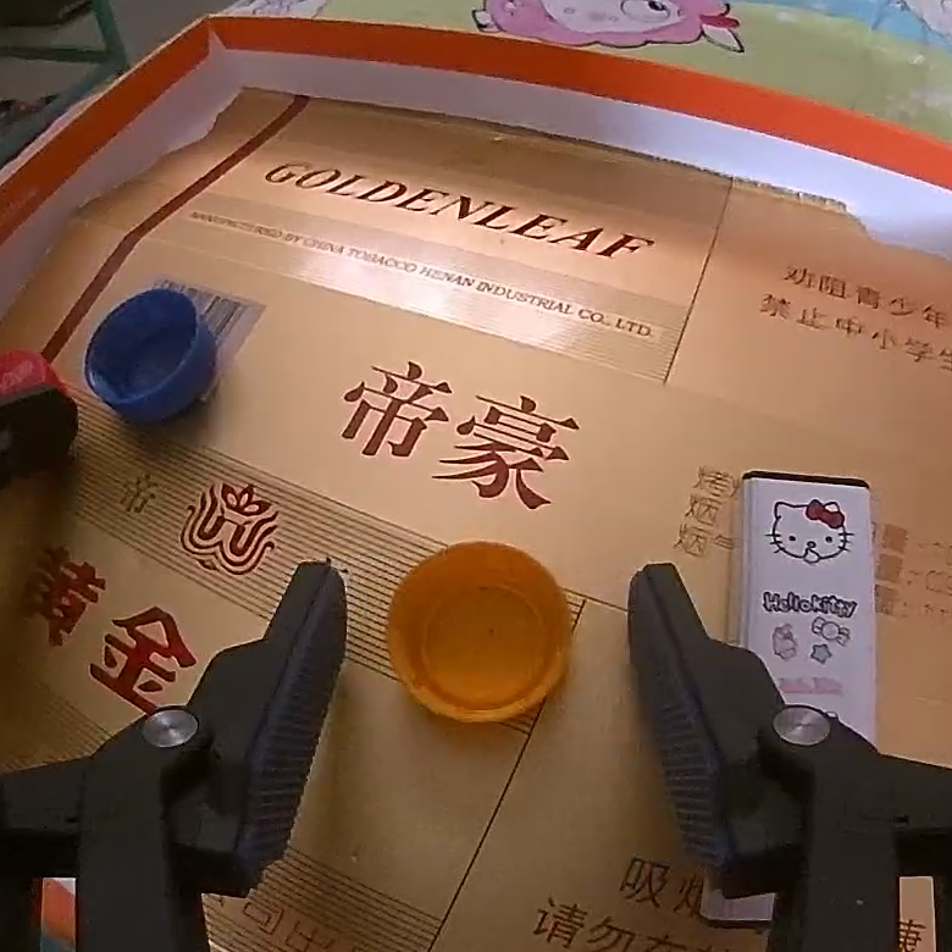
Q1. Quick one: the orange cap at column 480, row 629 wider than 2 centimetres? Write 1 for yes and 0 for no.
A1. 1

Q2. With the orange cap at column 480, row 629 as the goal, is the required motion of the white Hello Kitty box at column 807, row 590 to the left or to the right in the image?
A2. left

